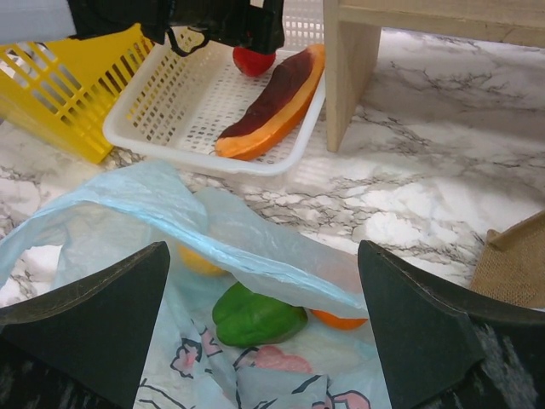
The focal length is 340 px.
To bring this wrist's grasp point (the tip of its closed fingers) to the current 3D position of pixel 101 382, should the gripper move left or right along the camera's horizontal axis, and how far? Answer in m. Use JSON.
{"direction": "left", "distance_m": 0.042}

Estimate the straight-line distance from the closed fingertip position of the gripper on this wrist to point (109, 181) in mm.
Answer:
178

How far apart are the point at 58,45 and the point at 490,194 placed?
1.819 ft

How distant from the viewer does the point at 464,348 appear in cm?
6.6

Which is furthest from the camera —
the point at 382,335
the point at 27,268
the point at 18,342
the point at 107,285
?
the point at 27,268

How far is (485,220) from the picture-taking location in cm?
39.7

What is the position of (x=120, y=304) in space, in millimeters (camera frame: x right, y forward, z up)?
(-48, 104, -31)

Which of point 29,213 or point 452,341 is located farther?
point 29,213

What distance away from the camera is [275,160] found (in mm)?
479

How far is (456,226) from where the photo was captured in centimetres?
40.0

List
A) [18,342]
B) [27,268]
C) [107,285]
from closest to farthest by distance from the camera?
[18,342]
[107,285]
[27,268]

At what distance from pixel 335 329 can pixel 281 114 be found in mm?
297

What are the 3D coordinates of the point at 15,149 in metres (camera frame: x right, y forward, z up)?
(-0.459, 0.585, 0.100)

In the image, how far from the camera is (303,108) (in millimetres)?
487

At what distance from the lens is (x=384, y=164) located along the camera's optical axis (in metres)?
0.46

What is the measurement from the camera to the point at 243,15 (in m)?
0.39

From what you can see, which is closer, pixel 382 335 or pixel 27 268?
pixel 382 335

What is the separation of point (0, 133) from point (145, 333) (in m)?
0.70

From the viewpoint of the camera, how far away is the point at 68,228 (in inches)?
10.84

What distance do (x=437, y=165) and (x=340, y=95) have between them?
0.17 m

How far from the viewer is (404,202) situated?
0.42 m

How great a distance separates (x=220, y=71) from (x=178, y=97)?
109 mm

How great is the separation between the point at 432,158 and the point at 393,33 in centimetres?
26.7

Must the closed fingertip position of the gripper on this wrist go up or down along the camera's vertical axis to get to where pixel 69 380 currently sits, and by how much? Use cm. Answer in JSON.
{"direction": "down", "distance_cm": 2.2}

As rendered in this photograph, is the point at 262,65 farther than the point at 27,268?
Yes

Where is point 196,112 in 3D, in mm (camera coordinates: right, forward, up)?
(-129, 548, 153)

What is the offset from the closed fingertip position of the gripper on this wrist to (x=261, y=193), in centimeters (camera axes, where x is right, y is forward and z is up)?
(-1.3, 31.5, 3.7)
